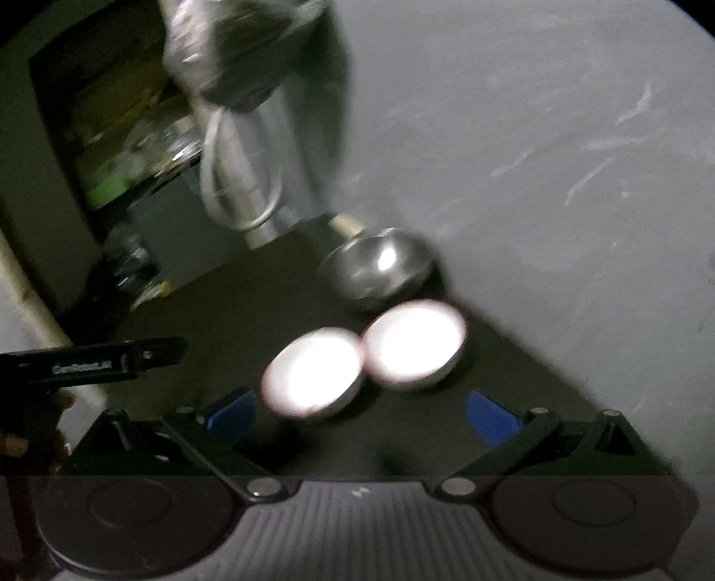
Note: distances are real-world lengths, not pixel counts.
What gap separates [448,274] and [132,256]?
170.5 centimetres

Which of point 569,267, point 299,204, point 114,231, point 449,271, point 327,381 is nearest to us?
point 569,267

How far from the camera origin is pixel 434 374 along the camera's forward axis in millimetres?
246

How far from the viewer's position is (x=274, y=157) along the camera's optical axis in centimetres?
67.5

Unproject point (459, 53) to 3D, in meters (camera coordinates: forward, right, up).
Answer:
(0.176, 0.068, 0.183)

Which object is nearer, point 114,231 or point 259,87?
point 259,87

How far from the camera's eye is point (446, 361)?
248 mm

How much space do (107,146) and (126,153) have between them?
14.0 centimetres

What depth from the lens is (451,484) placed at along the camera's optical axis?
0.178ft

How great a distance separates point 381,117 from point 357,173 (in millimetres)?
130

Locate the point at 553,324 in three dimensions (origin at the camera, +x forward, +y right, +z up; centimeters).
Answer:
(23.9, 15.6, -1.1)

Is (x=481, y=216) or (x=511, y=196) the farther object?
(x=481, y=216)

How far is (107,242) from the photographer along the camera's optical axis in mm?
1386

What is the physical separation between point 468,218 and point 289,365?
8.25 inches

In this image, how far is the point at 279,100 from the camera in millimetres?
548

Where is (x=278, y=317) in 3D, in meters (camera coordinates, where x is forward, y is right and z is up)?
(0.404, -0.106, -0.009)

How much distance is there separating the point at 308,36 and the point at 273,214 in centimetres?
53.2

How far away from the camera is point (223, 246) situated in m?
1.151

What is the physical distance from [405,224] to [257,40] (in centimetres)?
28.8

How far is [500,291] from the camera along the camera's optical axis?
0.939ft

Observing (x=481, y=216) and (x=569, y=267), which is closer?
(x=569, y=267)

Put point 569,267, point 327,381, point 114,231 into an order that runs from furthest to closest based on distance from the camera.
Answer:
point 114,231 → point 327,381 → point 569,267

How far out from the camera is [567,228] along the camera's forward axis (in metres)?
0.185
